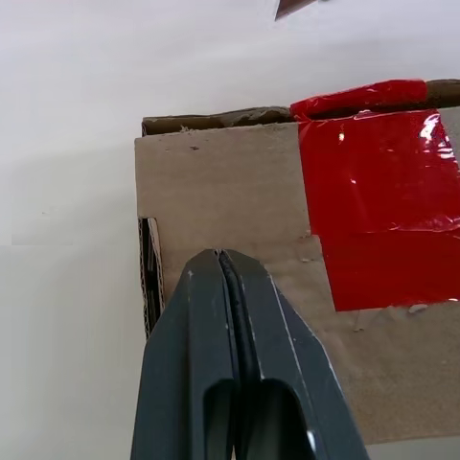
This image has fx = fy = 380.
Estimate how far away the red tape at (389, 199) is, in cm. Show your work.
Actual size ≈ 6.7 cm
Edges: (356, 90), (421, 302)
Size in pixels = √((421 - 356)² + (302 - 90)²) = 222 px
Distance = focal length · actual size / size in pixels = 380 · 6.7 / 222 = 11.5 cm
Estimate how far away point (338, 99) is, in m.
0.119
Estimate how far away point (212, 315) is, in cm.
6.6
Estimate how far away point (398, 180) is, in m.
0.110
